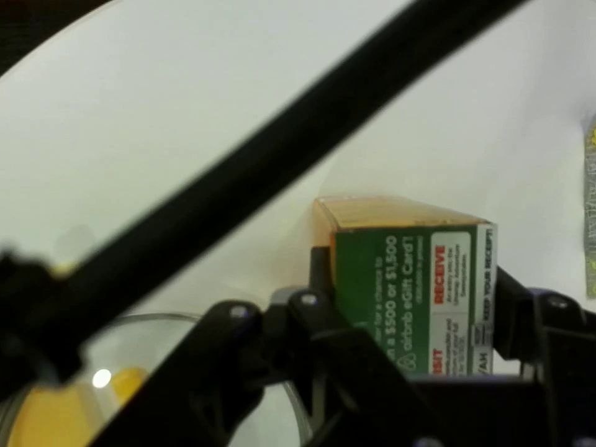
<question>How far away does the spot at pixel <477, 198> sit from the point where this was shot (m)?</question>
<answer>0.265 m.</answer>
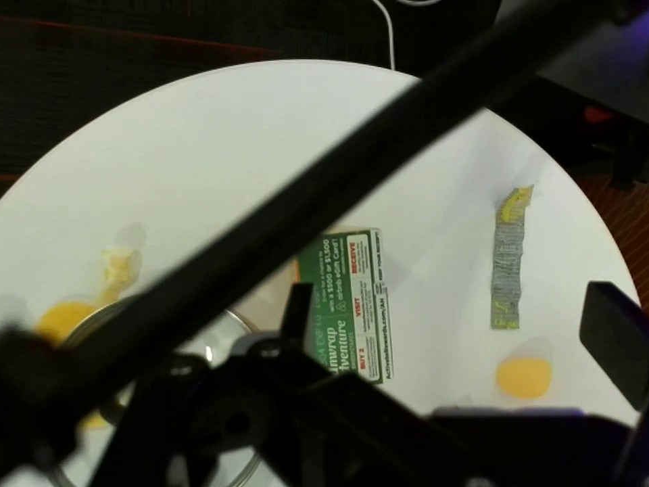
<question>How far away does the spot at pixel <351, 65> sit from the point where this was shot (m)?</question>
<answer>0.393 m.</answer>
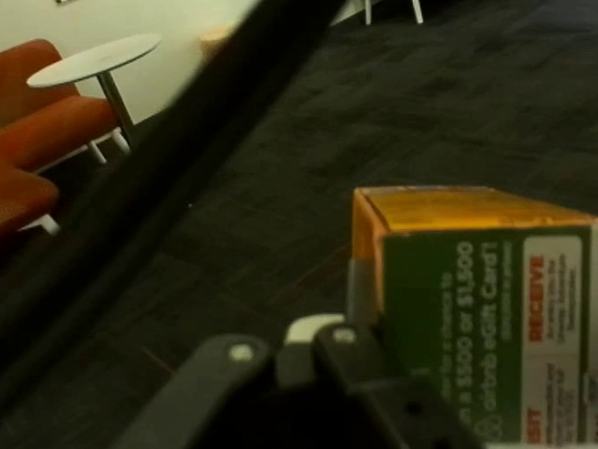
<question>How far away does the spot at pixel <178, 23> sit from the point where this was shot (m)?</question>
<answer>4.455 m.</answer>
